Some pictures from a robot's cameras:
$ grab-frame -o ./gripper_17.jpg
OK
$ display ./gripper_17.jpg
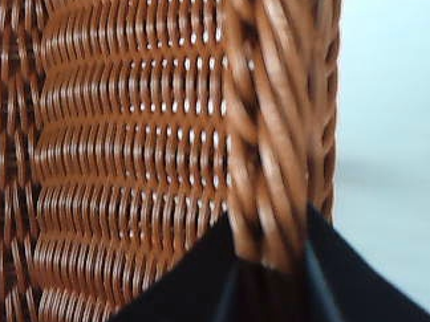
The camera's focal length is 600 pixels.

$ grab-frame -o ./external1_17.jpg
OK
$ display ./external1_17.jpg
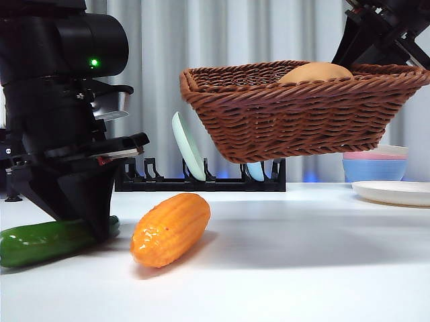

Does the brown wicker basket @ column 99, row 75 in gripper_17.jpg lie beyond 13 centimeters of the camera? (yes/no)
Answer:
yes
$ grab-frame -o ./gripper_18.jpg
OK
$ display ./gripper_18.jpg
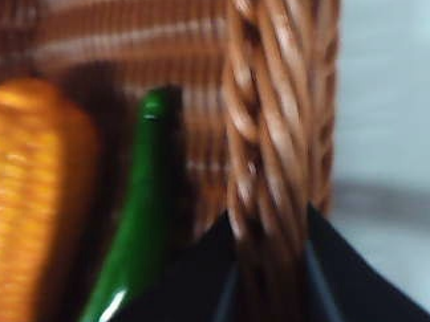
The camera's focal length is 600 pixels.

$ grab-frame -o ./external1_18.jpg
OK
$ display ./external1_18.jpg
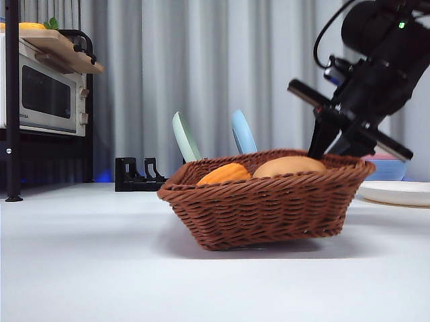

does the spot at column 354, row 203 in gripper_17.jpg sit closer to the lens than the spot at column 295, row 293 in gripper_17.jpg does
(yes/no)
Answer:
no
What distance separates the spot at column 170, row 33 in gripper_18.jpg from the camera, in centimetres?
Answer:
I'd say 21.2 centimeters.
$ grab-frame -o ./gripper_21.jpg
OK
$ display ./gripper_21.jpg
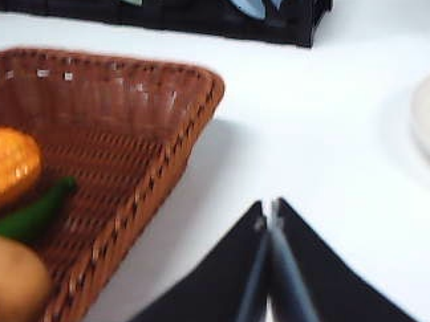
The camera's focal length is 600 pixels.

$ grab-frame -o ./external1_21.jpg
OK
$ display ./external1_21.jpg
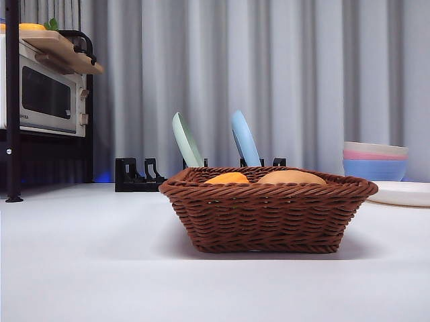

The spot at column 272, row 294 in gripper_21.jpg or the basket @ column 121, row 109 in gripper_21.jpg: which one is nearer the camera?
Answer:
Going with the spot at column 272, row 294 in gripper_21.jpg.
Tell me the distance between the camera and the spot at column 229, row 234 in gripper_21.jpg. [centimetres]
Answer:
Estimated at 11.4 centimeters.
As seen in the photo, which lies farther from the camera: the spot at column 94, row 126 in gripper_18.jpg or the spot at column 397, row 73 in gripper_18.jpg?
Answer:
The spot at column 94, row 126 in gripper_18.jpg is deeper.
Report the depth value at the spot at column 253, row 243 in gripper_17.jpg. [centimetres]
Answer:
About 10.9 centimeters from the camera.
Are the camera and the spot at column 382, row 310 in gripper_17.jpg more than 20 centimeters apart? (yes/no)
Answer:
no
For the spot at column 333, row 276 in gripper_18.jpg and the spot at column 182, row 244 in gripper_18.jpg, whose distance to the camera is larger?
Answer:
The spot at column 182, row 244 in gripper_18.jpg, it's more distant.
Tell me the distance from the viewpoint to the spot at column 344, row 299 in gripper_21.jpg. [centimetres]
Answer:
The spot at column 344, row 299 in gripper_21.jpg sits about 8.9 centimeters away.
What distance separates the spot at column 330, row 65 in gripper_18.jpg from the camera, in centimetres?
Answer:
I'd estimate 14.1 centimeters.
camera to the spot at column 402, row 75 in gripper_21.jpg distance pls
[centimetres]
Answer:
54.4 centimeters.
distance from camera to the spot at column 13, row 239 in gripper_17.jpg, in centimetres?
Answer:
Depth: 25.7 centimeters.
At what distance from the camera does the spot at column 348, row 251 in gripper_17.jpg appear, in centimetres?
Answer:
Close to 10.7 centimeters.
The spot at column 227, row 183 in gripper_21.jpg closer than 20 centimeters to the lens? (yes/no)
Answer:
no
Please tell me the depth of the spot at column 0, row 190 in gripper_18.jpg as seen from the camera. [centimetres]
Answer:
The spot at column 0, row 190 in gripper_18.jpg sits about 20.8 centimeters away.
